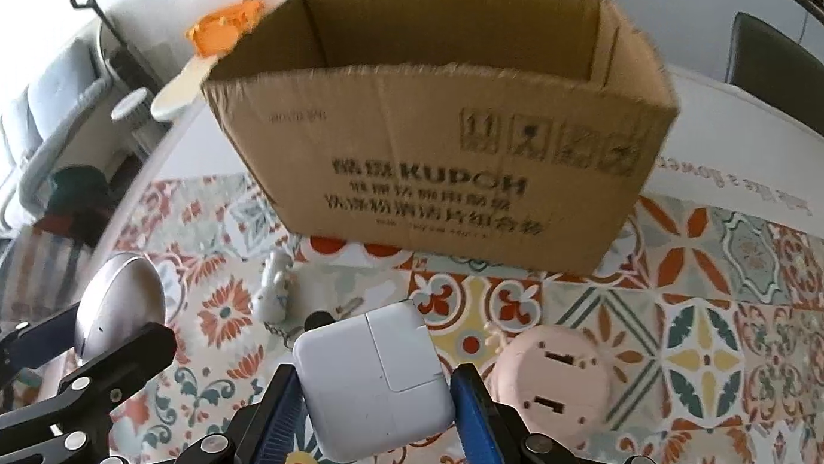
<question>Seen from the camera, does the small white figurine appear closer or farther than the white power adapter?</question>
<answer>Farther</answer>
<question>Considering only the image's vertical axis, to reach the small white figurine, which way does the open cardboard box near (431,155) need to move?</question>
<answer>Down</answer>
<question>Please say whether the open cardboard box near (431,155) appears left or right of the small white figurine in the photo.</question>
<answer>Right</answer>
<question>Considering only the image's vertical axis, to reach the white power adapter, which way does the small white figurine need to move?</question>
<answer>Down</answer>
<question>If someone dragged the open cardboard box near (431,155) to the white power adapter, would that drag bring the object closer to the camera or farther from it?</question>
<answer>Closer</answer>
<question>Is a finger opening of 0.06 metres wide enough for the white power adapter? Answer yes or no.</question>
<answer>Yes</answer>
